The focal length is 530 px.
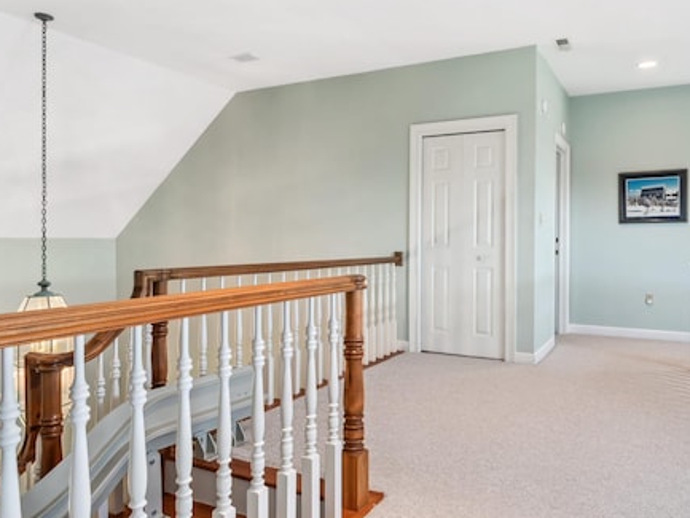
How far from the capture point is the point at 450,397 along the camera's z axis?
130 inches

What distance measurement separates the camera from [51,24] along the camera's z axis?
394 cm

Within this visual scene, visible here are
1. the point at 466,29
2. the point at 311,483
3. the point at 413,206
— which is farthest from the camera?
the point at 413,206

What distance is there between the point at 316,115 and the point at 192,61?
46.6 inches

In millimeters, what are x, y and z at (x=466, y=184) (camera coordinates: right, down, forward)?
(1031, -633, 4373)

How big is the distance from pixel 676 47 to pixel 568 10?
1.22m

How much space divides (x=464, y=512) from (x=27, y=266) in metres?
5.29

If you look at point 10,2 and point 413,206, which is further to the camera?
point 413,206

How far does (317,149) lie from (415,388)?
259 cm

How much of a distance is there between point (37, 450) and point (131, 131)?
3637mm

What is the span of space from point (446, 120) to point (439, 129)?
0.10 metres

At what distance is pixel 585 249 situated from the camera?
5.37 meters

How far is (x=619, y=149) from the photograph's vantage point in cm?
514

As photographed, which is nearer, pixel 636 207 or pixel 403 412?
pixel 403 412

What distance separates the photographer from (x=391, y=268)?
4.63 meters

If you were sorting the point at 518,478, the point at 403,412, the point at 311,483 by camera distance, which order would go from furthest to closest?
the point at 403,412, the point at 518,478, the point at 311,483

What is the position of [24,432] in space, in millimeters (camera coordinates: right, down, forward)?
(-1464, 798, 2584)

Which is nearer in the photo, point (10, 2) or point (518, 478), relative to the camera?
point (518, 478)

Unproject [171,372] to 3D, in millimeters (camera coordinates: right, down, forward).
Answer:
(-1418, 931, 4520)

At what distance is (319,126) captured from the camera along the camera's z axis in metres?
5.08

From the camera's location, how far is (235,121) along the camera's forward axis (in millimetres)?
5614

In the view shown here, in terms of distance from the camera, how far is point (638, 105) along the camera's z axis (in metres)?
5.02

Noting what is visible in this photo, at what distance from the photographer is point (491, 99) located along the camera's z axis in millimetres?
4189
